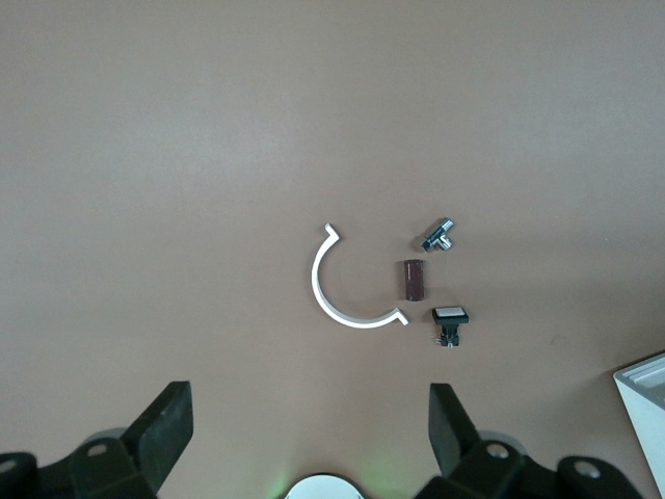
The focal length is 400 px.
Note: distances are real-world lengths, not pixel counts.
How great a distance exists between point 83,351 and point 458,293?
0.640 m

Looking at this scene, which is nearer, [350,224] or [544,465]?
[350,224]

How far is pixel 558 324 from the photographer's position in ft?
2.120

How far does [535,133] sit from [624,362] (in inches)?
15.80

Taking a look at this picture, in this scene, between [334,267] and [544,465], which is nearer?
[334,267]

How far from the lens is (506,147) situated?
1.975 feet

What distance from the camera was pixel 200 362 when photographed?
0.681 m

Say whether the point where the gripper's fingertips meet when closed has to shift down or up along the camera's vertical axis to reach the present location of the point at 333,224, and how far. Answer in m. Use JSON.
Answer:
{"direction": "up", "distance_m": 0.109}

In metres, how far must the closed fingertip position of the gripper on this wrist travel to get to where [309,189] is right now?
0.488

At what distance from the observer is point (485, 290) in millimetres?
641

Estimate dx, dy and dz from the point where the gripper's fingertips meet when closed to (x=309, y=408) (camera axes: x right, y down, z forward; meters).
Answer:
(-0.035, 0.201, 0.523)

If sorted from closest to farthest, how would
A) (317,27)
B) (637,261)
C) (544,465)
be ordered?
(317,27), (637,261), (544,465)

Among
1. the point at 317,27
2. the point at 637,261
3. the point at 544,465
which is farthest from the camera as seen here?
the point at 544,465

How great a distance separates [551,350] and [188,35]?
0.749m

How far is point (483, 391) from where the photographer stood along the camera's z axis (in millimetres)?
670

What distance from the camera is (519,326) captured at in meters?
0.649

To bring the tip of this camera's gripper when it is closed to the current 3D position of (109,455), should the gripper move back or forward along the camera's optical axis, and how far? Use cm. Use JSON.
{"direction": "back", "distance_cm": 6.2}

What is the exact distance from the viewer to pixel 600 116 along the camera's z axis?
0.590 m

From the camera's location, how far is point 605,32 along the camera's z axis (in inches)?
22.45

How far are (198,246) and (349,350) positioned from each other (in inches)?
11.73

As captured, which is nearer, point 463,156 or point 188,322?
point 463,156

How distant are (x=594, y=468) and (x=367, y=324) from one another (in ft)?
1.786

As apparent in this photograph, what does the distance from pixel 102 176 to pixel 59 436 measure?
1.555 feet

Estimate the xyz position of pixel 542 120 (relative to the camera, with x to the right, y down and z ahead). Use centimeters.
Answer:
(30.7, -19.9, 59.3)

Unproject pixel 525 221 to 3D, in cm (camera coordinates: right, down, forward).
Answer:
(29.3, -4.9, 62.0)

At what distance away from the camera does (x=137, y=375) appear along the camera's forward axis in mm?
690

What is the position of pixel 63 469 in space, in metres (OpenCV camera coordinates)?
(-0.071, 0.056, 0.104)
